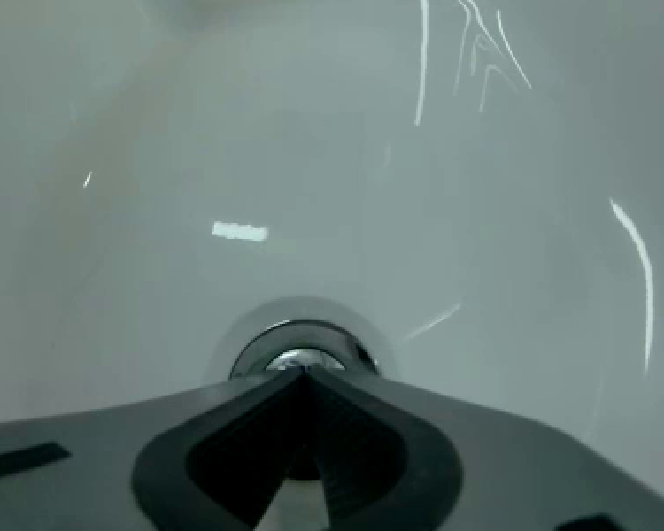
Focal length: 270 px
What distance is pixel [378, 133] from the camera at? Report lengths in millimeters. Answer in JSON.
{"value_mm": 195}
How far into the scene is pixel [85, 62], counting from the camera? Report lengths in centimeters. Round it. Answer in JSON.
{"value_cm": 18}
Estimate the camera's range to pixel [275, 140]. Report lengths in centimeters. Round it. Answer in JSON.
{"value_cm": 19}
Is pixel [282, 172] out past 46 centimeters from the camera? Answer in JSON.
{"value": false}
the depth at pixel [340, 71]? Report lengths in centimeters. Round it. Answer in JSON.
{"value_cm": 21}
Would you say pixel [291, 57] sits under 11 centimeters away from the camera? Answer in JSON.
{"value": false}
